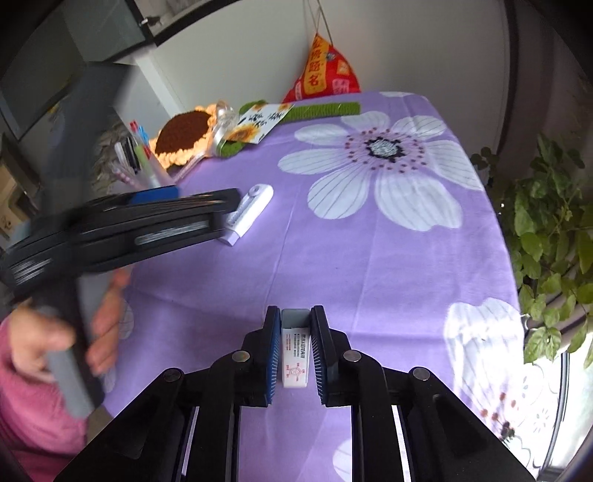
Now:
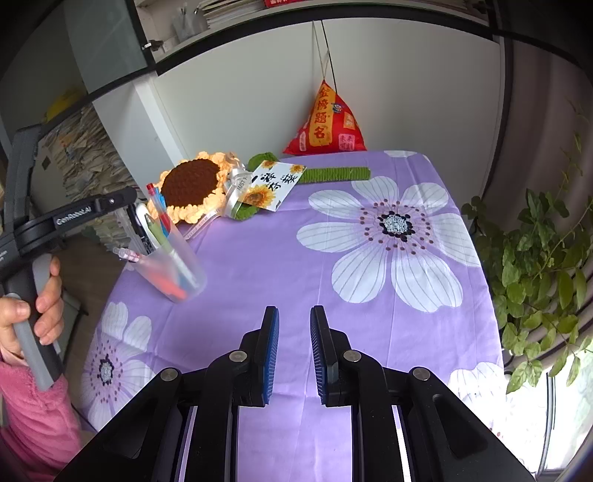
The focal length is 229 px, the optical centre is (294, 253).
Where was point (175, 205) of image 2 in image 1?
[167, 152]
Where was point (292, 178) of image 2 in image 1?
[278, 115]
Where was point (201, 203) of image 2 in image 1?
[191, 147]
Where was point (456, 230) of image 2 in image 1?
[453, 155]
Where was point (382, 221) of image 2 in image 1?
[368, 145]
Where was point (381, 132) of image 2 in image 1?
[382, 83]
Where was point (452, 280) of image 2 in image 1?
[449, 200]
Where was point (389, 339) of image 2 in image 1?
[369, 257]
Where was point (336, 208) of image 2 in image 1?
[321, 137]
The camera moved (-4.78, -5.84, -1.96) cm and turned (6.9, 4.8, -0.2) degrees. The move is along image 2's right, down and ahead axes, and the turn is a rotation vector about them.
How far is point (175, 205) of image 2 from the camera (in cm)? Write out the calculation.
In image 1: (167, 152)
Lens distortion: too large to triangulate
Depth by eye ≈ 35.5 cm
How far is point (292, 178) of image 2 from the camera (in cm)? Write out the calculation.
In image 1: (278, 115)
Lens distortion: too large to triangulate
Depth by eye ≈ 35.3 cm
